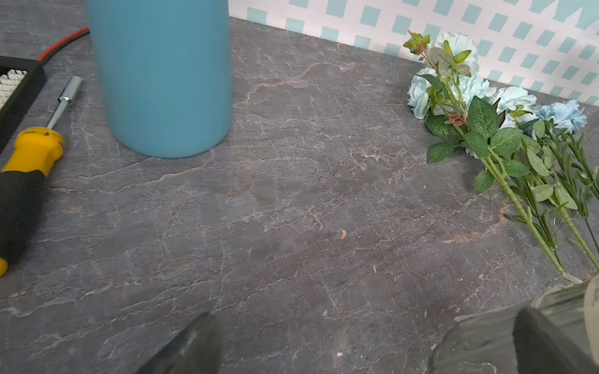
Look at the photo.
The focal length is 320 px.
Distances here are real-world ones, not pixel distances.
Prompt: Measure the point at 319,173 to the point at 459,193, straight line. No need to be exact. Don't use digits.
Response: seventeen centimetres

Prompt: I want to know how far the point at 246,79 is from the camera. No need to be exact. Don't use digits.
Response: forty centimetres

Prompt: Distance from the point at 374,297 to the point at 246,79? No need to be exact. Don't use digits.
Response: twenty-eight centimetres

